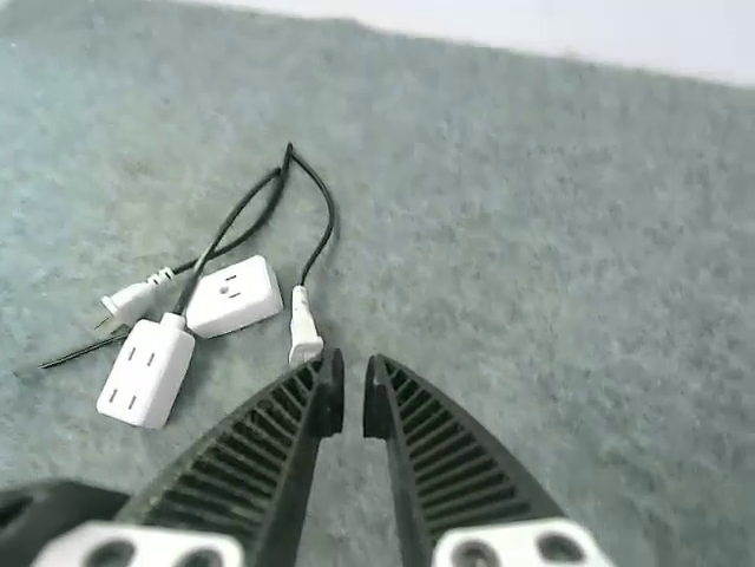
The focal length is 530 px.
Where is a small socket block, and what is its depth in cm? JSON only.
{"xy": [232, 295], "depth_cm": 28.6}
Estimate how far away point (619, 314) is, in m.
0.272
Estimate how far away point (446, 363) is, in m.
0.270
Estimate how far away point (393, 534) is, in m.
0.229
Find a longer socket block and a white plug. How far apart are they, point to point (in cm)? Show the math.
Longer socket block: pixel (145, 369), depth: about 26.2 cm
White plug: pixel (303, 333), depth: about 26.9 cm
Gap in the image plane: about 7.8 cm
Depth gap = 26.9 - 26.2 = 0.7 cm
Straight-line distance = sqrt(gap in the image plane^2 + depth gap^2) = sqrt(7.8^2 + 0.7^2) = 7.8 cm
